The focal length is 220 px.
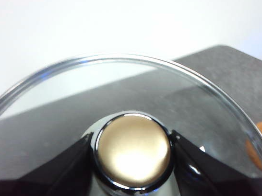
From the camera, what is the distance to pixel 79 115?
0.737 metres

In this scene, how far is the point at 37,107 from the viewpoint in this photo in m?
0.779

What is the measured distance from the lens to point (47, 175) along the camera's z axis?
0.082m

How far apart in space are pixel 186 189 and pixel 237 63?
102.5 cm

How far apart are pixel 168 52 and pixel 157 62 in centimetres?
77.1

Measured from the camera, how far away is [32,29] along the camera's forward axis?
2.071 ft

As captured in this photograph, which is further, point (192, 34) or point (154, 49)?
point (192, 34)

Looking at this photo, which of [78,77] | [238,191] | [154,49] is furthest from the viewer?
[154,49]

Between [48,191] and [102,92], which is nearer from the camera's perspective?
[48,191]

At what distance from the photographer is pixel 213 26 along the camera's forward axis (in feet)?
3.444

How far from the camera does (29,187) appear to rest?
6.2cm

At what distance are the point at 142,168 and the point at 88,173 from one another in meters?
0.030

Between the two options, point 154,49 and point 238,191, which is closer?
point 238,191

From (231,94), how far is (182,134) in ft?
0.967

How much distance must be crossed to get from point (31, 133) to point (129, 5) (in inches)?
20.66

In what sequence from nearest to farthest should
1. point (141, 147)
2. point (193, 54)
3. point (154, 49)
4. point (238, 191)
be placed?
point (238, 191)
point (141, 147)
point (154, 49)
point (193, 54)

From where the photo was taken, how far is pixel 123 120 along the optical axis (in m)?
0.111

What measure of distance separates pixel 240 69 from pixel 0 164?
37.33 inches

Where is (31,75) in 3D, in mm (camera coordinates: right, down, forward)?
(-81, -18, 177)

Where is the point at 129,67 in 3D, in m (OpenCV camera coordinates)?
(-0.005, -0.130, 0.918)

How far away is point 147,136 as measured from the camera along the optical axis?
0.106 meters

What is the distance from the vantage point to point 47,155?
2.000 feet

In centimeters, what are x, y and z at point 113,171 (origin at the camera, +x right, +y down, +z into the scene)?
(-0.7, 3.2, 9.4)
